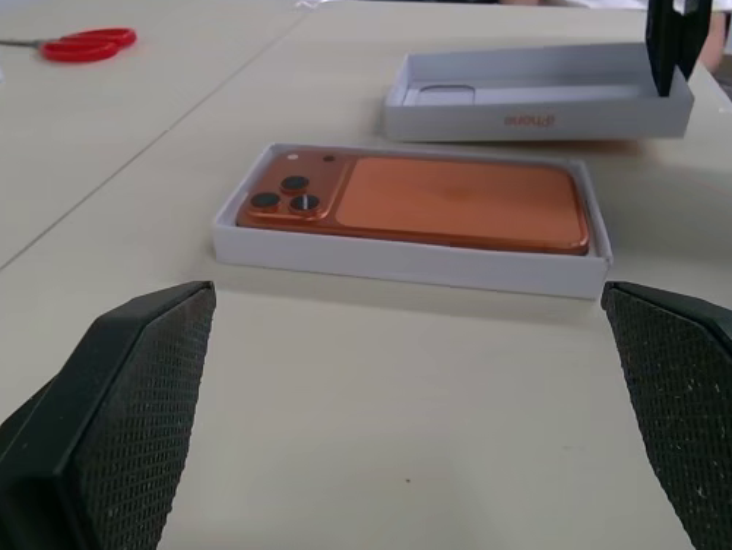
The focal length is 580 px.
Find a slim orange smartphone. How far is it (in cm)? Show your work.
Pixel: (475, 204)
Edges: (256, 184), (585, 214)
Span in pixels = √((585 - 256)² + (214 - 184)²) = 330 px
Real span ≈ 15.5 cm
Distance = focal length · real span / span in pixels = 580 · 15.5 / 330 = 27.2 cm
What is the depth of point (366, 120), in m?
0.40
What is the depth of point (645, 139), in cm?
34.5
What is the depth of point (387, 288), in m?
0.25
